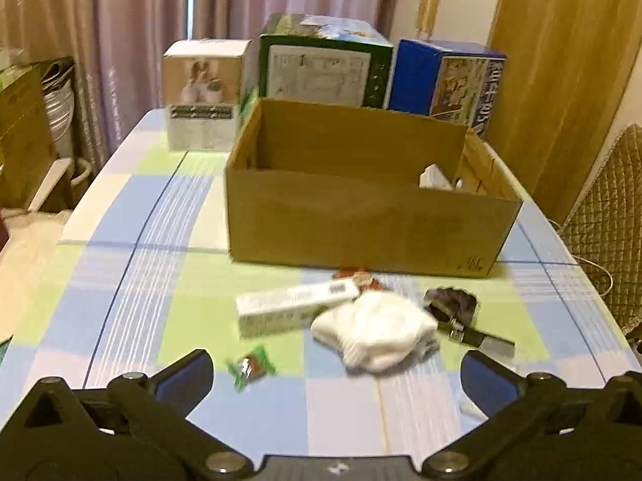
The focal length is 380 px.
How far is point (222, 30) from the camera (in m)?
1.294
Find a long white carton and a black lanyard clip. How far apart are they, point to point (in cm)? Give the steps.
Long white carton: at (292, 307), depth: about 37.3 cm
Black lanyard clip: at (480, 336), depth: about 40.9 cm
Offset across the image: about 21.2 cm
Depth offset = 40.9 - 37.3 = 3.6 cm
Straight-line distance = sqrt(offset across the image^2 + depth offset^2) = sqrt(21.2^2 + 3.6^2) = 21.5 cm
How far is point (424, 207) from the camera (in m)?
0.409
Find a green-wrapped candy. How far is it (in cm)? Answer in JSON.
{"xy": [249, 365], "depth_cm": 34.1}
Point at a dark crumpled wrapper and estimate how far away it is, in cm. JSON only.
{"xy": [450, 302], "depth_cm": 40.7}
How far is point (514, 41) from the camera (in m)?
0.714
